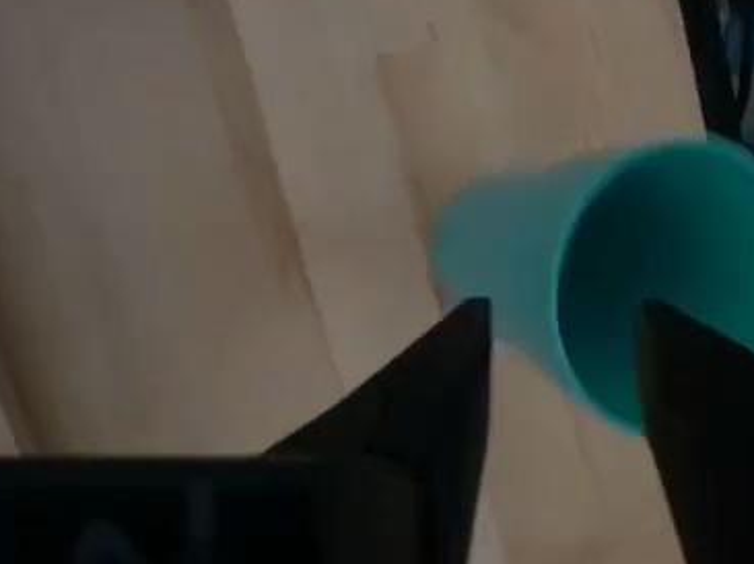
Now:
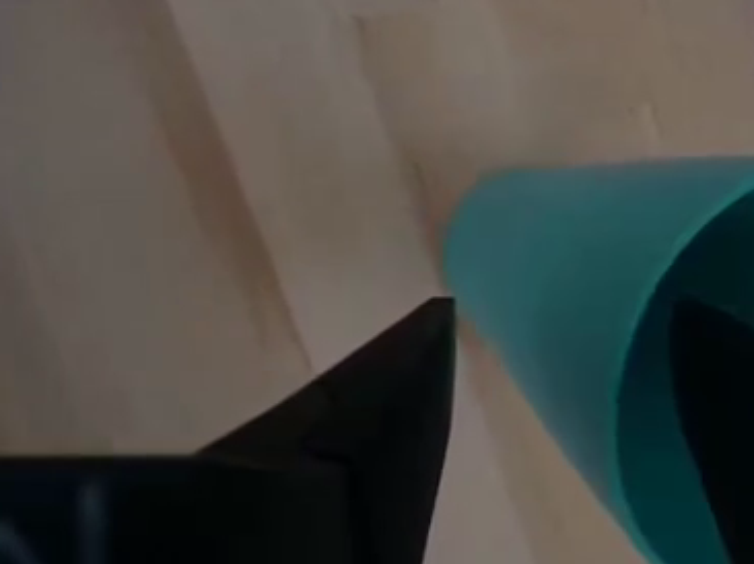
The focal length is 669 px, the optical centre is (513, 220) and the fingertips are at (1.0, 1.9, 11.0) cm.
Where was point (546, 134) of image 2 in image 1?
[517, 151]
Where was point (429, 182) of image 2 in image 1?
[425, 185]
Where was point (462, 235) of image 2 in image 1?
[450, 226]
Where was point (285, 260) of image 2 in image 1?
[310, 249]
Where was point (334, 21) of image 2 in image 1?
[364, 58]
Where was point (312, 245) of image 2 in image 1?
[333, 238]
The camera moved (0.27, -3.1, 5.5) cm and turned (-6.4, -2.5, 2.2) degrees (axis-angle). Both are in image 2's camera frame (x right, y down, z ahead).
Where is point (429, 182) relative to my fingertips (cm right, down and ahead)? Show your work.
In image 1: (425, 185)
Lens distortion: small
With the camera's turn undone = (425, 185) rotated by (6.4, 2.5, -2.2) degrees = (451, 113)
Shift in y = 113 − 182 = -69 px
Pixels from centre = 113 − 220 = -107 px
Depth = (focal length × move down − pixels from centre × move ahead) ÷ shift = (669 × (-3.1) − (-107) × 5.5) ÷ (-69) = (-2073.9 − (-588.5)) ÷ (-69) = -1485.4 ÷ (-69) = 21.5 cm
Right of the camera = (x − centre x) × depth ÷ focal length = (429 − 513) × 21.5 ÷ 669 = -2.7 cm
Down from the camera = (y − centre y) × depth ÷ focal length = (182 − 220) × 21.5 ÷ 669 = -1.2 cm
Offset = (right, down, depth) − fingertips = (-2.7, -1.2, 21.5) − (1.0, 1.9, 11.0) = (-3.7, -3.1, 10.5) cm
Between the fingers? no
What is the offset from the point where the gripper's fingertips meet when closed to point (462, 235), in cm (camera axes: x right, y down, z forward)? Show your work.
In image 1: (450, 226)
Lens distortion: small
With the camera's turn undone = (450, 226) rotated by (6.4, 2.5, -2.2) degrees = (478, 153)
Shift in y = 153 − 235 = -82 px
Pixels from centre = 153 − 220 = -67 px
Depth = (focal length × move down − pixels from centre × move ahead) ÷ shift = (669 × (-3.1) − (-67) × 5.5) ÷ (-82) = (-2073.9 − (-368.5)) ÷ (-82) = -1705.4 ÷ (-82) = 20.8 cm
Right of the camera = (x − centre x) × depth ÷ focal length = (462 − 513) × 20.8 ÷ 669 = -1.6 cm
Down from the camera = (y − centre y) × depth ÷ focal length = (235 − 220) × 20.8 ÷ 669 = 0.5 cm
Offset = (right, down, depth) − fingertips = (-1.6, 0.5, 20.8) − (1.0, 1.9, 11.0) = (-2.6, -1.4, 9.8) cm
Between the fingers? no
